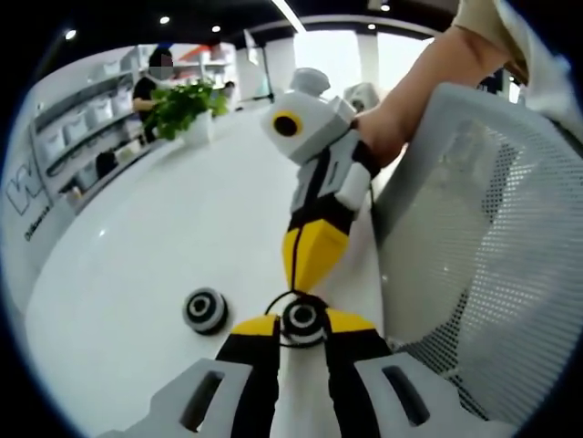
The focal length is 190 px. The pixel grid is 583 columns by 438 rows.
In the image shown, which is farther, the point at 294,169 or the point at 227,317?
the point at 294,169

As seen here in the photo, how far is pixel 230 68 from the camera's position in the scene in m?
3.06

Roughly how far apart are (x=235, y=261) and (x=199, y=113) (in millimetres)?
686

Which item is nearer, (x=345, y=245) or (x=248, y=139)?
(x=345, y=245)

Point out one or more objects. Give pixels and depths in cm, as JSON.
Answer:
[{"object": "wheel", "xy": [302, 319], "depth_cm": 12.7}]

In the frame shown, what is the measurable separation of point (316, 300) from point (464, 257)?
12.6 cm

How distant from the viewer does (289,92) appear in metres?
0.14

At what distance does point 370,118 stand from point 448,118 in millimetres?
89

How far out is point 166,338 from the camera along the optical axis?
13.1 centimetres

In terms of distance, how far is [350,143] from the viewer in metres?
0.14

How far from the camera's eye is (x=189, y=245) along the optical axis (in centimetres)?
22.7

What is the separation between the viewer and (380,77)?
3477 mm

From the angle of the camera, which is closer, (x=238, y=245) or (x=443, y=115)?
(x=443, y=115)

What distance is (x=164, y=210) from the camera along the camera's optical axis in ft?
1.02

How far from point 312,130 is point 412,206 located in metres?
0.13

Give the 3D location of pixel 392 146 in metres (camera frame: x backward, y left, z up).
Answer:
(-0.187, -0.105, 0.088)

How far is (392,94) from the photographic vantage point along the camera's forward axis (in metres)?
0.18

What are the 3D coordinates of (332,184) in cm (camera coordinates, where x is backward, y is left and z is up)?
(-13.5, -2.4, 2.8)
